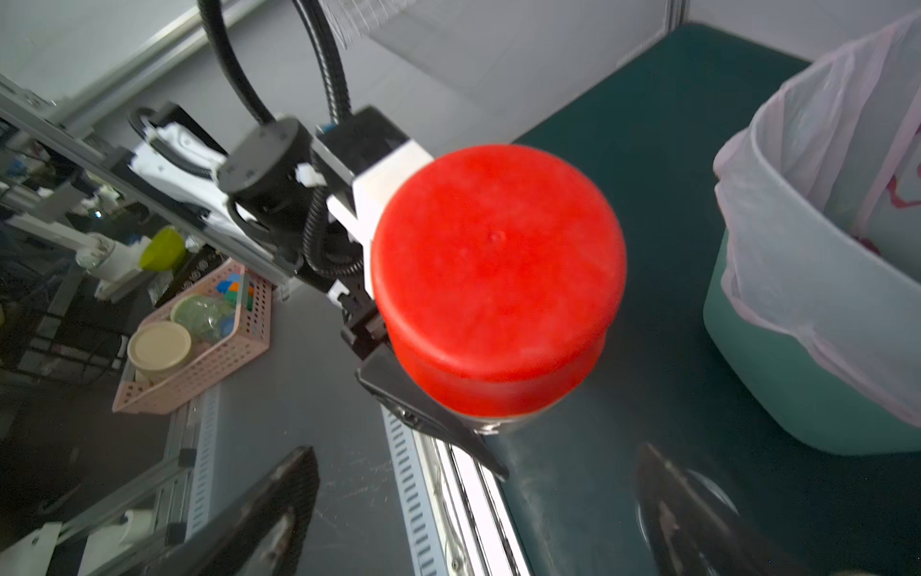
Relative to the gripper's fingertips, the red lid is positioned one centimetre right, six centimetres up and one centimetre forward.
